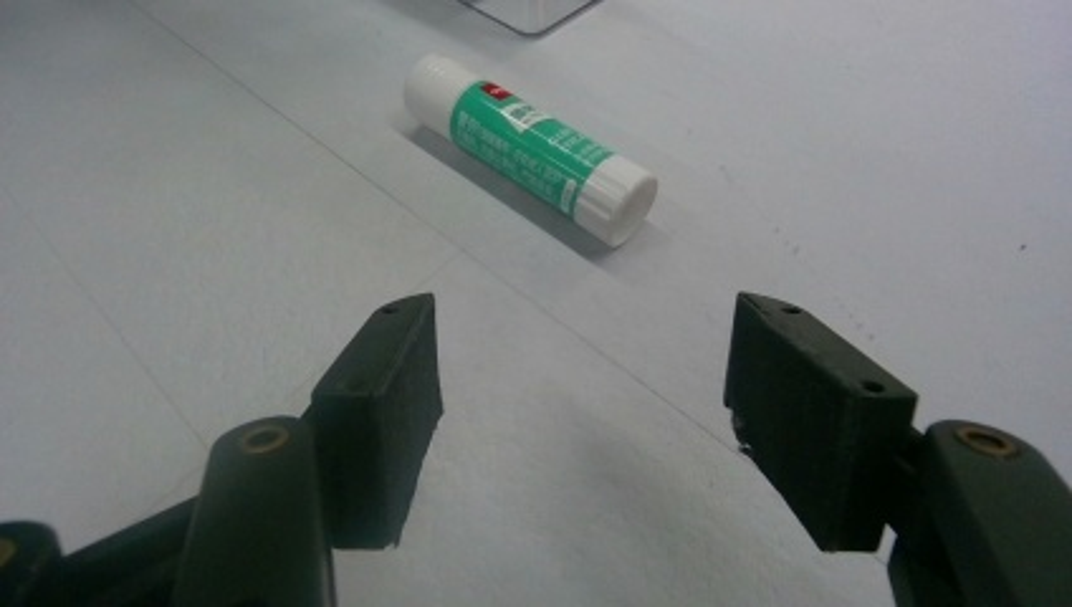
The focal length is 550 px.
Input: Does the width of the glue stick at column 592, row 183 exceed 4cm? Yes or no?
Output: No
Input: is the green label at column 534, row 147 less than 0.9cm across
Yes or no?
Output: No
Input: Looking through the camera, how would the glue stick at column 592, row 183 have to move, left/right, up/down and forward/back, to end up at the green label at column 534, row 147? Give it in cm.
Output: 1.7cm left, 1.3cm up and 0.9cm forward
